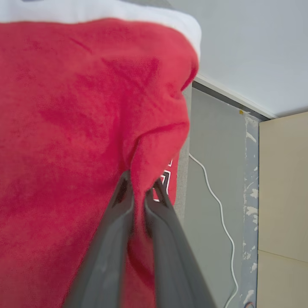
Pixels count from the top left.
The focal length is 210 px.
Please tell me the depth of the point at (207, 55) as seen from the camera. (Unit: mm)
602

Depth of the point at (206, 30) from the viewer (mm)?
524

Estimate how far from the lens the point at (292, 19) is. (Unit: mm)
473

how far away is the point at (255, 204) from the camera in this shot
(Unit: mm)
900

